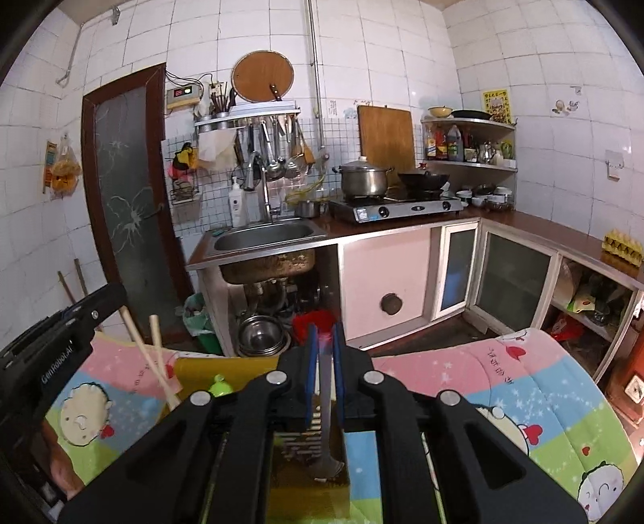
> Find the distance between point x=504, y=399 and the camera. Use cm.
That's 22.8 centimetres.
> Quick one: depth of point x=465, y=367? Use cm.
Maybe 29.9 centimetres.
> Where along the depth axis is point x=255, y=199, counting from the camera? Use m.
Its depth is about 1.352 metres.
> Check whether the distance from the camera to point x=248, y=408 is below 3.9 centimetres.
no
